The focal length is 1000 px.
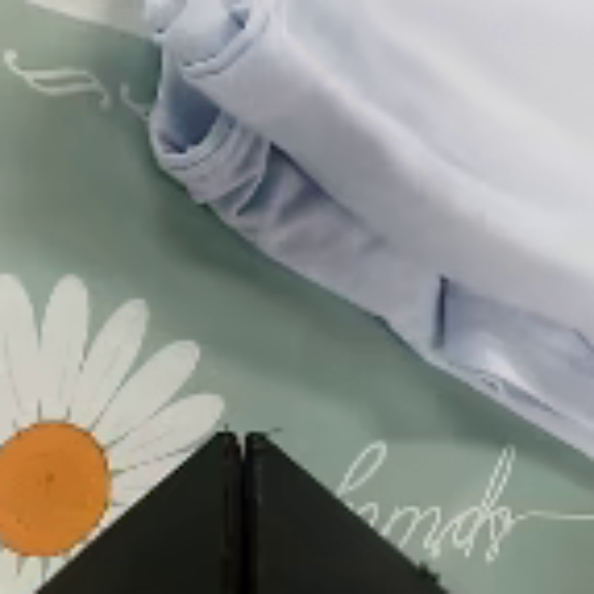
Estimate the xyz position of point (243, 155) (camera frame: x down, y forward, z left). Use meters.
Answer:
(-0.044, 0.313, 0.017)

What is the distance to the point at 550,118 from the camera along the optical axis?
386 mm

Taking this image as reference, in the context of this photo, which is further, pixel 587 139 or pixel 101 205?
pixel 587 139

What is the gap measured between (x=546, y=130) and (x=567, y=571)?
6.91 inches

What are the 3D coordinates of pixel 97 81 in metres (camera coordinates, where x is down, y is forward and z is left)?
(-0.062, 0.284, 0.057)

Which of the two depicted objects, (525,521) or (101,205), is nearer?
(101,205)

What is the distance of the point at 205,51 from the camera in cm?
30.3

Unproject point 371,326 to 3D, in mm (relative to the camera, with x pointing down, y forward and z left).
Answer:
(10, 344, -26)

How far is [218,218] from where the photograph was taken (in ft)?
1.011

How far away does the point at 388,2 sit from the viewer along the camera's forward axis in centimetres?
34.0

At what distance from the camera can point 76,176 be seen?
0.281m

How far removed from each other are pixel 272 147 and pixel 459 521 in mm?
155

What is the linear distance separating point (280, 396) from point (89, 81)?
4.53 inches

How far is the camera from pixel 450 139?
0.354 metres

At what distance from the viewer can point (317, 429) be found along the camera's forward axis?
33.1 cm

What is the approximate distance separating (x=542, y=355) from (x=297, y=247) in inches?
4.89

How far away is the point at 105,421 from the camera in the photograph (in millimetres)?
286

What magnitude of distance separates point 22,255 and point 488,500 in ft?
0.662

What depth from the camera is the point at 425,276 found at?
0.357 m

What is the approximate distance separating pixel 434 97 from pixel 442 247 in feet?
0.172
